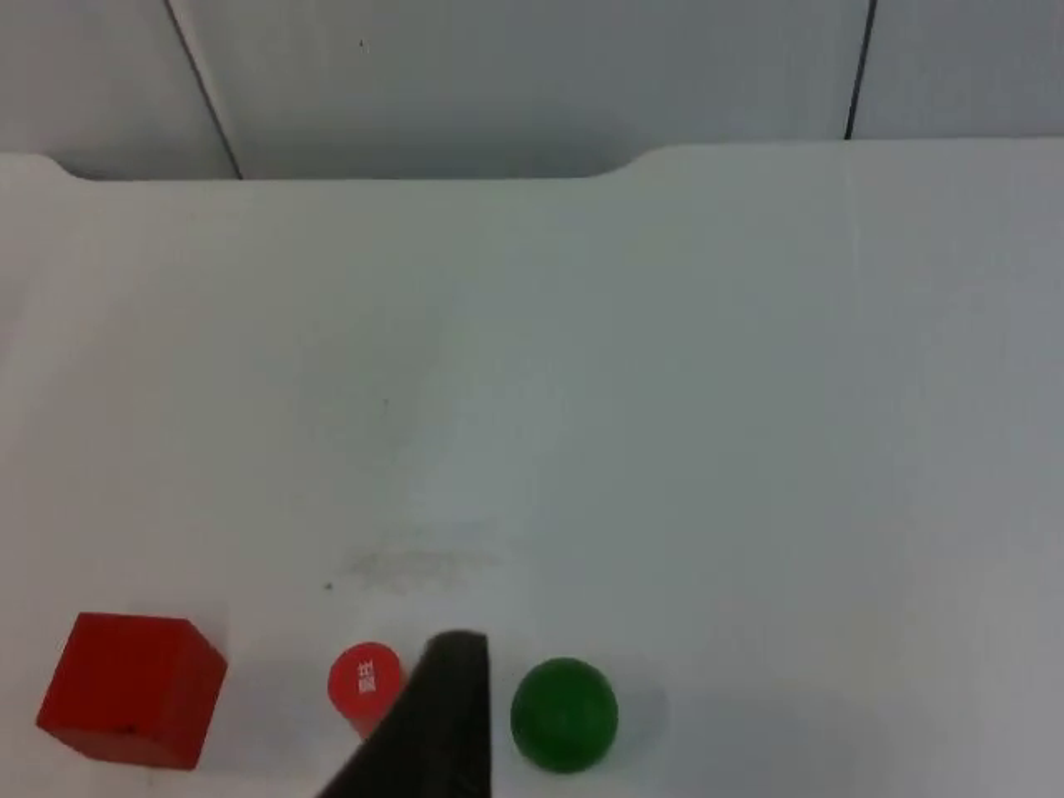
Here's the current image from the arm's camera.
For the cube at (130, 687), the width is 7 centimetres.
